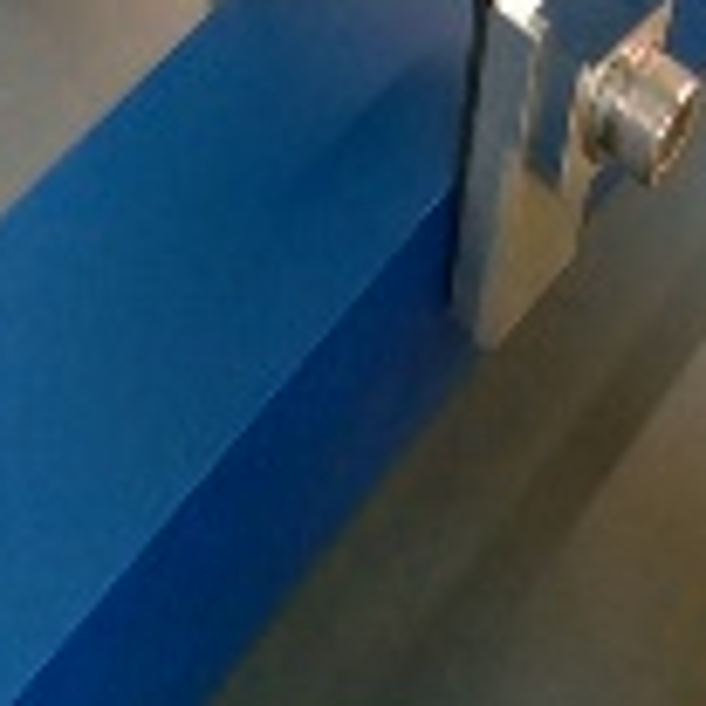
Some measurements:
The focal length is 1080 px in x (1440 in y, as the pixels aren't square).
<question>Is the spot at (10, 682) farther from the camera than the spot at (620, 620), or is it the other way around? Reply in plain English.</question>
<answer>The spot at (620, 620), by depth.</answer>
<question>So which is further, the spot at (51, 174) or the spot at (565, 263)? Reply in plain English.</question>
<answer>The spot at (565, 263) lies farther out.</answer>
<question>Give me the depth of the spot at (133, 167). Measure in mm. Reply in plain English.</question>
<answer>Depth: 146 mm.</answer>
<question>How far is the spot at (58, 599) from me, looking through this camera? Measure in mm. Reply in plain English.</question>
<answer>I'd estimate 119 mm.</answer>
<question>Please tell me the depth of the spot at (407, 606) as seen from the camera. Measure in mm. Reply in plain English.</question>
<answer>Somewhere near 145 mm.</answer>
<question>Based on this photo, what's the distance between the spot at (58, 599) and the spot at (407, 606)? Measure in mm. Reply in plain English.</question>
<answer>48 mm or so.</answer>
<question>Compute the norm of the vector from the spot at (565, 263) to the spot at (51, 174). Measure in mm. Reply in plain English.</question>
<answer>Best guess: 78 mm.</answer>
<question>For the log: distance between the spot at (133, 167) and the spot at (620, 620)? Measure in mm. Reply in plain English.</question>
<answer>Close to 80 mm.</answer>
